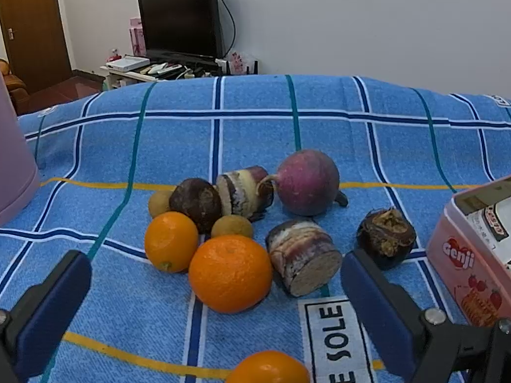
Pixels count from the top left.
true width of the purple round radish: 48 millimeters
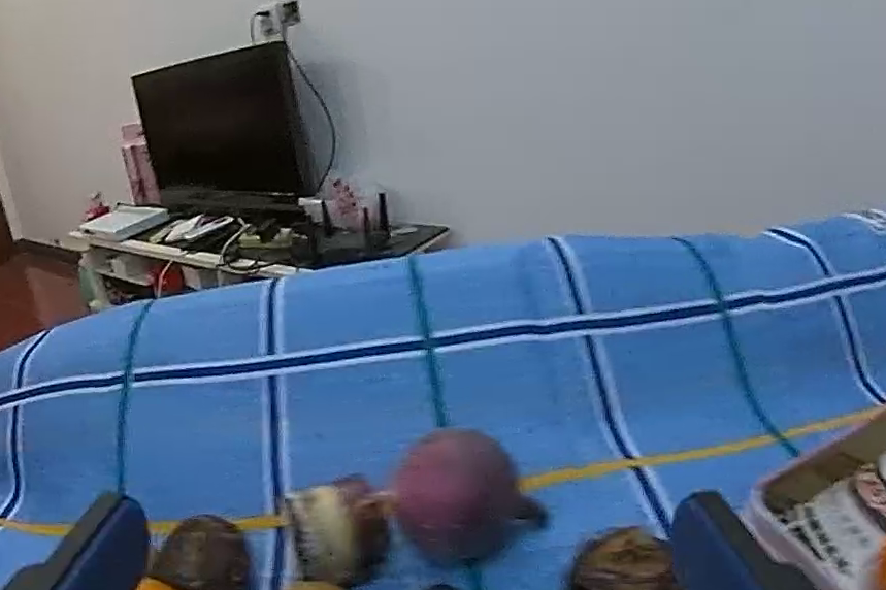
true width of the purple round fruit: 48 millimeters
